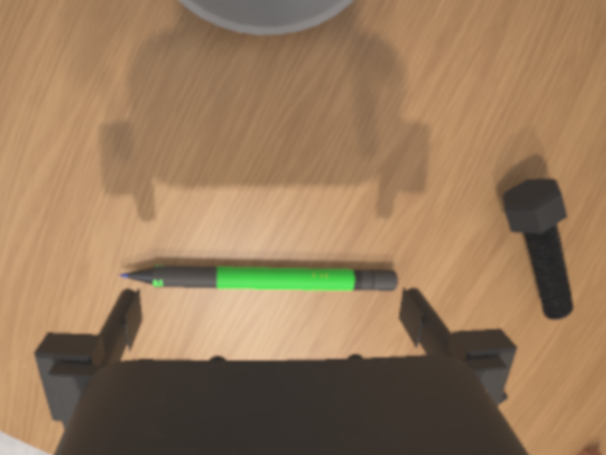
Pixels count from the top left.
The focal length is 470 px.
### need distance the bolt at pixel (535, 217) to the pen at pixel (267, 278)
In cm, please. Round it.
13 cm

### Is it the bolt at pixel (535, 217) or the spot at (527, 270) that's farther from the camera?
the spot at (527, 270)

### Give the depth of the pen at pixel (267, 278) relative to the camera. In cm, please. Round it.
22 cm

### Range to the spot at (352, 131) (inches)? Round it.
8 in

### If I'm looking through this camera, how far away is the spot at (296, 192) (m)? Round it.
0.22 m

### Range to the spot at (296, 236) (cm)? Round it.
23 cm

